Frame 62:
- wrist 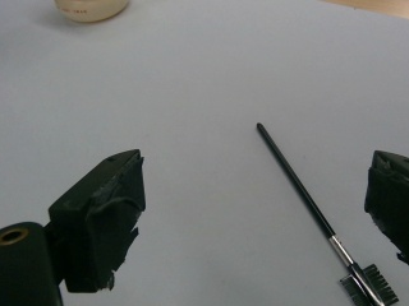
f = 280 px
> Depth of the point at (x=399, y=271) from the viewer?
~0.166 meters
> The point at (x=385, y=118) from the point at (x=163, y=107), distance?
~0.211 meters
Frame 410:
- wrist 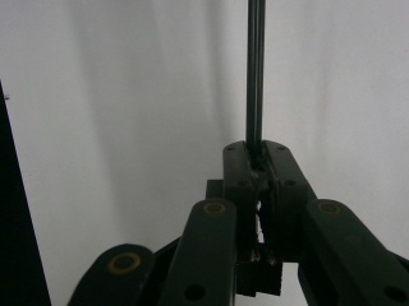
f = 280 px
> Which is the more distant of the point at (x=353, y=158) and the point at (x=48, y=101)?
the point at (x=48, y=101)
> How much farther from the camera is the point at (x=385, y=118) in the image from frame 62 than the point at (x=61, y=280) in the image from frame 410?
0.049 meters
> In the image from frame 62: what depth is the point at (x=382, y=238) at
~0.179 meters
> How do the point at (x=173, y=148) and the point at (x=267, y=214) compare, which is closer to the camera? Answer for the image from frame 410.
the point at (x=267, y=214)
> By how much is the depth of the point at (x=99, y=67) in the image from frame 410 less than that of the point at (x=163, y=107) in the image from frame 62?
0.112 meters
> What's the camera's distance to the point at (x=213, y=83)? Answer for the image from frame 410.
~0.164 meters
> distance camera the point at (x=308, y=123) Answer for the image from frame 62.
~0.248 meters
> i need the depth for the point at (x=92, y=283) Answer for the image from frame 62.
~0.074 meters
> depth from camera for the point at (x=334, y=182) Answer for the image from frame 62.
~0.209 meters
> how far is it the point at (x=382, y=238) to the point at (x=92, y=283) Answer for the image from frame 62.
~0.186 meters
